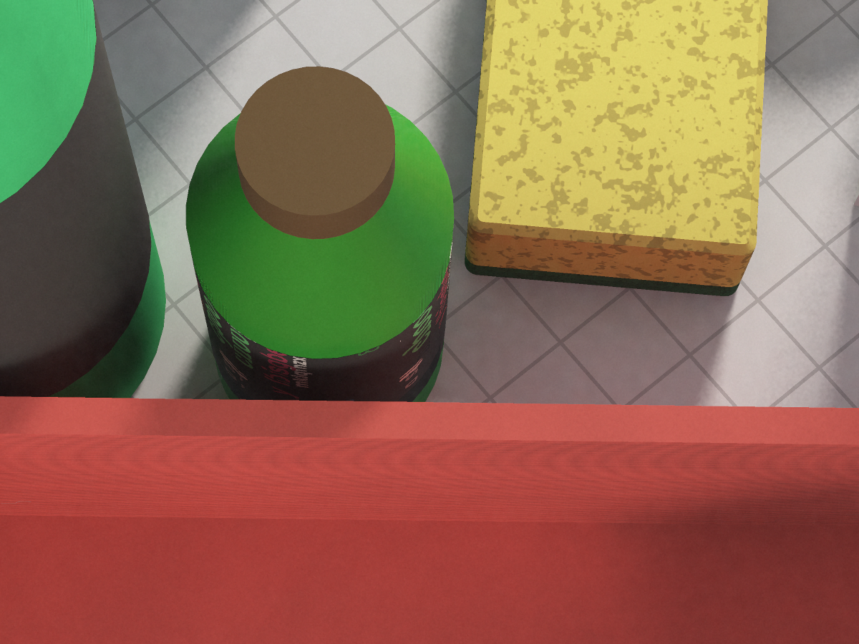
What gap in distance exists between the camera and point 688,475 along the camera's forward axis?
521 millimetres

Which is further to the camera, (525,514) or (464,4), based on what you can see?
(464,4)

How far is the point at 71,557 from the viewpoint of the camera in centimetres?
55.8

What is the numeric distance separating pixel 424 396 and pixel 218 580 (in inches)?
2.49

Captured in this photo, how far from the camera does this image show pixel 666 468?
51.5 cm

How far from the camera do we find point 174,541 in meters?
0.560

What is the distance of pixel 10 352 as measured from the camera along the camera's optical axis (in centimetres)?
49.6

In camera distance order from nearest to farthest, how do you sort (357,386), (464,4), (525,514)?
1. (357,386)
2. (525,514)
3. (464,4)

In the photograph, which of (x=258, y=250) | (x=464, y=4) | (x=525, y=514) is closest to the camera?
(x=258, y=250)

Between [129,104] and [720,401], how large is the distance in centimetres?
16.0

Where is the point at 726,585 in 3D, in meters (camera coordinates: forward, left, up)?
(0.559, -0.068, -0.060)

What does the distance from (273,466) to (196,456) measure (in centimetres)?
1.7

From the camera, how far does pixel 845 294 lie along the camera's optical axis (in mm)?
584

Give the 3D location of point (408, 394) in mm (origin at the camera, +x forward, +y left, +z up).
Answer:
(550, 5, -16)

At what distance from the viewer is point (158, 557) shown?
55.9cm

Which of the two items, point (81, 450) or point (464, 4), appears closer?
point (81, 450)

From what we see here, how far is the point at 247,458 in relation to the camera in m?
0.510

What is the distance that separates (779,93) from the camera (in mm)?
600

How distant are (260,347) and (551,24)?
11.9 cm

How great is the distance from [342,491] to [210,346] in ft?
0.199

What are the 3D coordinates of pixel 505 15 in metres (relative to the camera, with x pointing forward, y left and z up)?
(0.569, -0.018, 0.071)

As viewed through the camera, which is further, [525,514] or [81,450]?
[525,514]

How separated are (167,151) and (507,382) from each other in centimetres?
10.0
